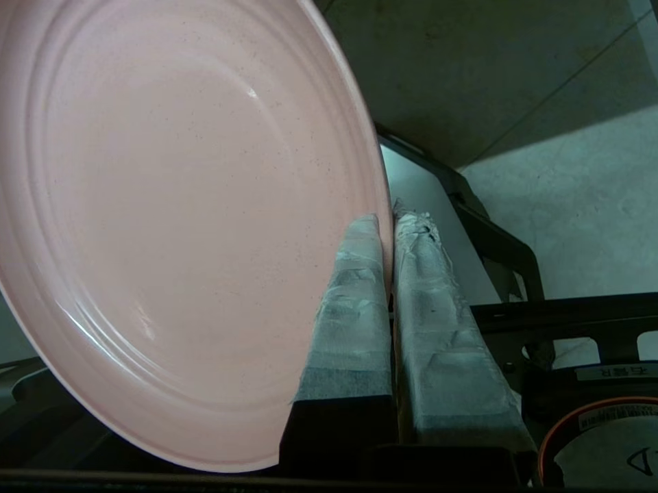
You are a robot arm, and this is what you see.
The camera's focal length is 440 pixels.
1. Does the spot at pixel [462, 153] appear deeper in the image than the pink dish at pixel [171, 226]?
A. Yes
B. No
A. Yes
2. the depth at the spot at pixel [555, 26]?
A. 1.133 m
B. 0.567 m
B. 0.567 m
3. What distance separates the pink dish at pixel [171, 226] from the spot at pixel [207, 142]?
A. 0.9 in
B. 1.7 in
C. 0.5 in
B. 1.7 in
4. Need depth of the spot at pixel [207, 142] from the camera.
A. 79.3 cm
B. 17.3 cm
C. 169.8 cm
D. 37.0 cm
B. 17.3 cm
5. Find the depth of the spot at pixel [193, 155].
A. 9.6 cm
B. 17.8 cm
B. 17.8 cm
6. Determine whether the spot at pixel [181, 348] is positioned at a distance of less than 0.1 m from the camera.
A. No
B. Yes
A. No
